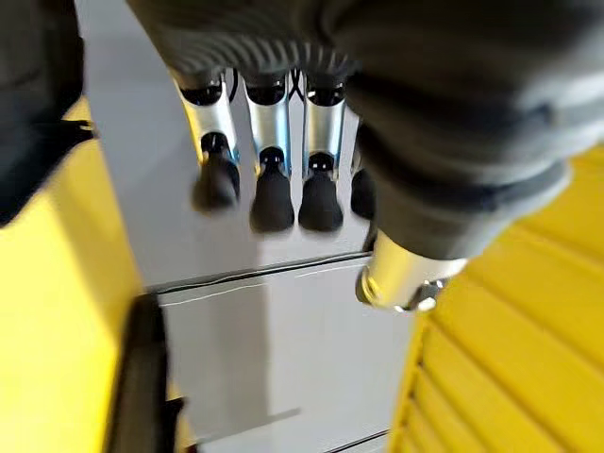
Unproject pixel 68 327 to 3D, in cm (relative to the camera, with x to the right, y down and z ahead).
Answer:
(-21.7, 8.4, 25.4)

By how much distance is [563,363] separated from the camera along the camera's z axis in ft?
0.748

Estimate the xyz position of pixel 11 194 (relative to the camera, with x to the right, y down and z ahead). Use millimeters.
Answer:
(-205, -27, 193)

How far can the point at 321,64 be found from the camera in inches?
3.05

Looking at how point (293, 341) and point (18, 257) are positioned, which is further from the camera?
point (293, 341)

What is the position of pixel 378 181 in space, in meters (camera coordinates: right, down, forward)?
(0.018, -0.014, 0.074)

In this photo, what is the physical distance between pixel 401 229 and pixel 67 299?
31.4 cm

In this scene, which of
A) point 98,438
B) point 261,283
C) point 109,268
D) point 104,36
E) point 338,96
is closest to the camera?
point 338,96

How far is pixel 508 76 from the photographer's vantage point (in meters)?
0.044

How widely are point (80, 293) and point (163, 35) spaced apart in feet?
1.035

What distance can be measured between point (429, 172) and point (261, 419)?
145.8 centimetres

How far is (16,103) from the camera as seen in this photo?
202 millimetres

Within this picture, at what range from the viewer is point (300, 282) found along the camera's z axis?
101.4 centimetres

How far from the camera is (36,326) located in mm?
212

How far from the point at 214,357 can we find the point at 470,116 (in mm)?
1117

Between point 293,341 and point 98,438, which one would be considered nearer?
point 98,438

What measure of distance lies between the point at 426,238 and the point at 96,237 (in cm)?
39.9

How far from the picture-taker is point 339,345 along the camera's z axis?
1.234 m

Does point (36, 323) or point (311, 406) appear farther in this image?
point (311, 406)

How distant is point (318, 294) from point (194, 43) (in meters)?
1.042

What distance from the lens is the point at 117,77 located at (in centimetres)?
59.1

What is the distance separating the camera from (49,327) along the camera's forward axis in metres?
0.227

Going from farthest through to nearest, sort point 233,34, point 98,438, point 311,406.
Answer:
point 311,406 > point 98,438 > point 233,34
